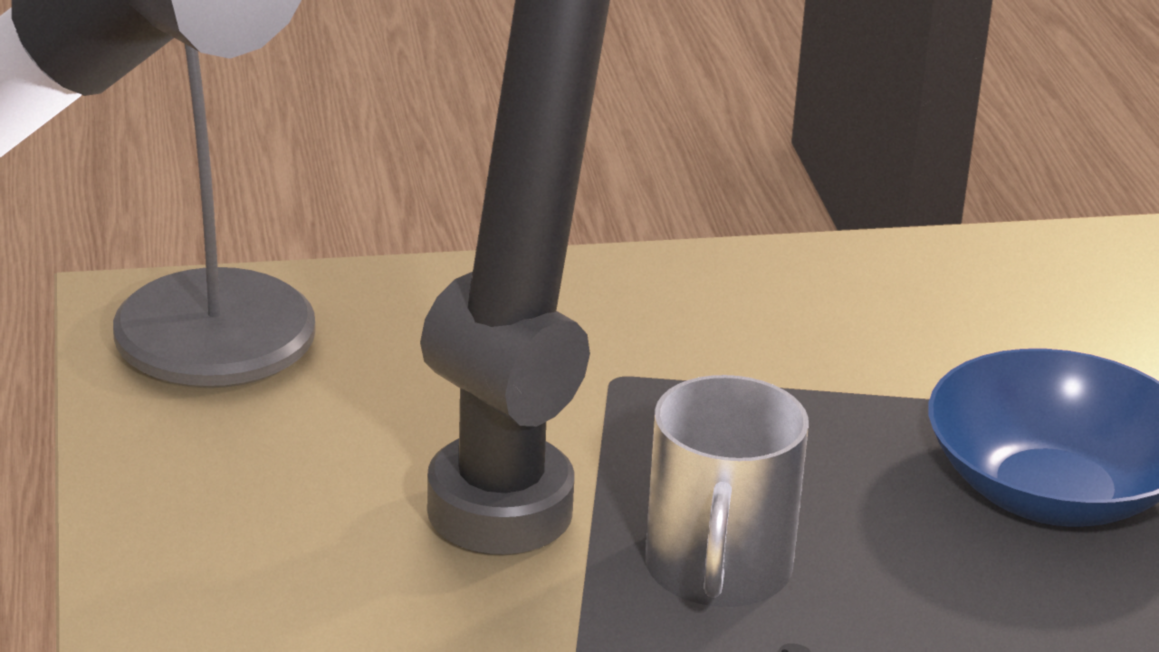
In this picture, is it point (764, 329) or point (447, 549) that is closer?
point (447, 549)

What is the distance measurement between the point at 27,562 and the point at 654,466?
1.33 metres

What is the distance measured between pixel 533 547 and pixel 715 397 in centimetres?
14.0

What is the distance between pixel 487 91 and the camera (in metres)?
3.59

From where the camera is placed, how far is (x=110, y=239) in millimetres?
3194

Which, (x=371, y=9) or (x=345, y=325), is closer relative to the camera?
(x=345, y=325)

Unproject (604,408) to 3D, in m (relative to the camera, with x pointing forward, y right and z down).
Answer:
(1.635, 0.016, 0.054)

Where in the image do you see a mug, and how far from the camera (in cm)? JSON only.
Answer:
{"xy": [725, 503], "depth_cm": 140.2}

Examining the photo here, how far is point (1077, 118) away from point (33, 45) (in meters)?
2.79

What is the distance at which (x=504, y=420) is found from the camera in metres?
1.47

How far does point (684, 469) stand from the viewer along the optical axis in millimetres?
1425

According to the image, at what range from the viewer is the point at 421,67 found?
11.966 ft

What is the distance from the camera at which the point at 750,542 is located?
1.44 m

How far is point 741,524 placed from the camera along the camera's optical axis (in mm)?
1434

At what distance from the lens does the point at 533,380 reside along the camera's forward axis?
1440 millimetres

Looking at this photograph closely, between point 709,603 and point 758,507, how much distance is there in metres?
0.07

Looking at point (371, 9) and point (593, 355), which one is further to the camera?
point (371, 9)

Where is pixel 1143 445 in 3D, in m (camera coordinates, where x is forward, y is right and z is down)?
(1.592, 0.355, 0.076)
